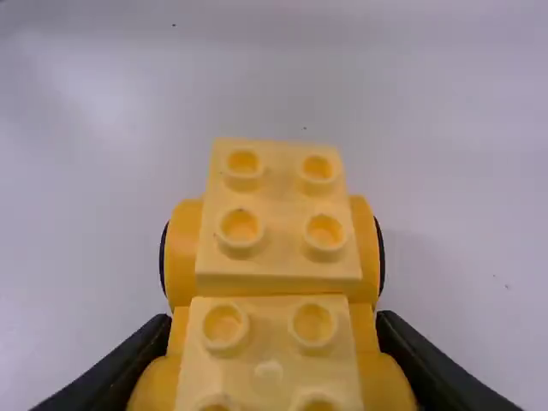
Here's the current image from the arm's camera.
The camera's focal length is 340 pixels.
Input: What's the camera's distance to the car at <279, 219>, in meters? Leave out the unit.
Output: 0.075
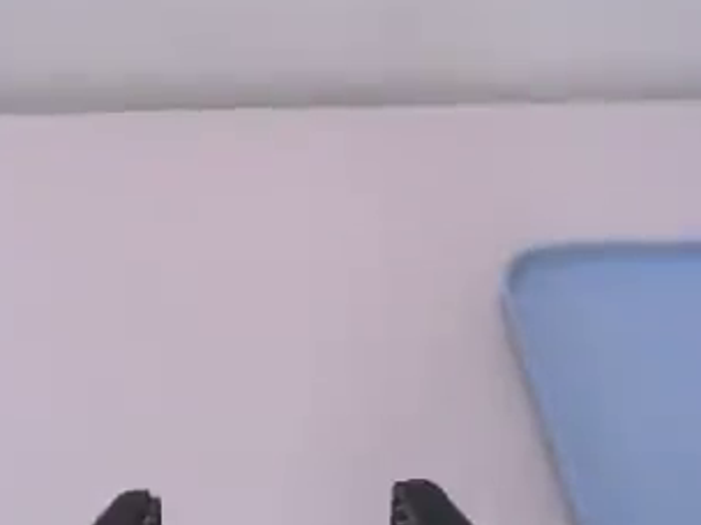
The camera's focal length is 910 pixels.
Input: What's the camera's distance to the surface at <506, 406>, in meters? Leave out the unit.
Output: 0.385
